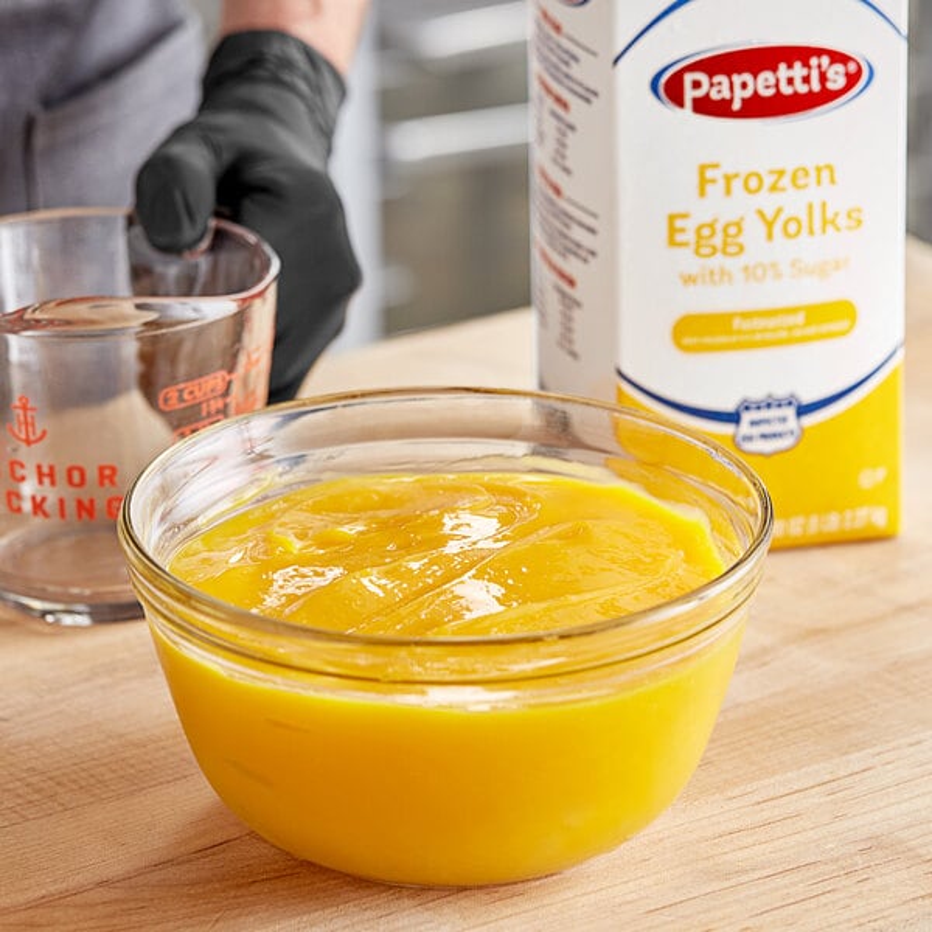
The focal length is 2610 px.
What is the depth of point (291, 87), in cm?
104.2
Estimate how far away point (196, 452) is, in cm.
74.0
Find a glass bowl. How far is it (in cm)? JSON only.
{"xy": [446, 701], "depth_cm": 61.8}
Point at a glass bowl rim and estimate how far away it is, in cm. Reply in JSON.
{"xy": [454, 642], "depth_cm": 61.1}
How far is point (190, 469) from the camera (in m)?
0.74
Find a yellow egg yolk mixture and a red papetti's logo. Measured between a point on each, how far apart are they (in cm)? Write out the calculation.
Yellow egg yolk mixture: pixel (448, 733), depth ≈ 61.9 cm
Red papetti's logo: pixel (763, 81), depth ≈ 81.9 cm
Offset in the image plane ≈ 20.8 cm
Depth offset = 81.9 - 61.9 = 20.0 cm
Straight-line distance = √(offset in the image plane² + depth offset²) = √(20.8² + 20.0²) = 28.9 cm
